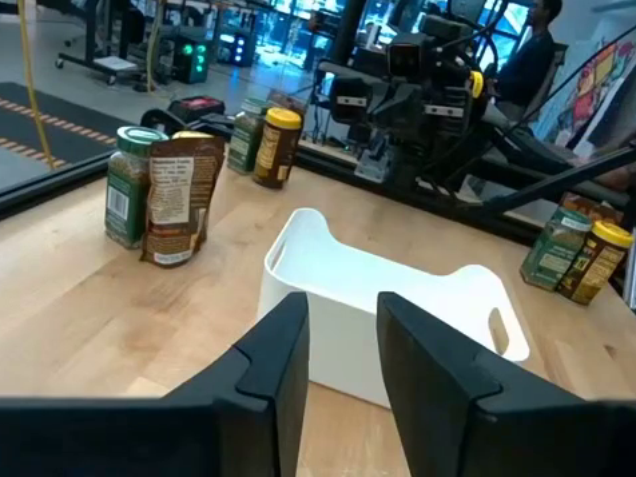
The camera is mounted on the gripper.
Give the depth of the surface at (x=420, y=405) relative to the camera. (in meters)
About 0.078 m from the camera.

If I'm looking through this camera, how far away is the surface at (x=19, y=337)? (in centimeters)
28.2 cm or so.

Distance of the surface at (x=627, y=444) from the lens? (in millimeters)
It's roughly 36 mm from the lens.

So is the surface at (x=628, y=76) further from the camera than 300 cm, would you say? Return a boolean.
True

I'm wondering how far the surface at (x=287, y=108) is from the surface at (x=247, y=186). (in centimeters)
13.0 cm

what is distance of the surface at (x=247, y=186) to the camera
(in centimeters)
Estimated at 62.1 cm.

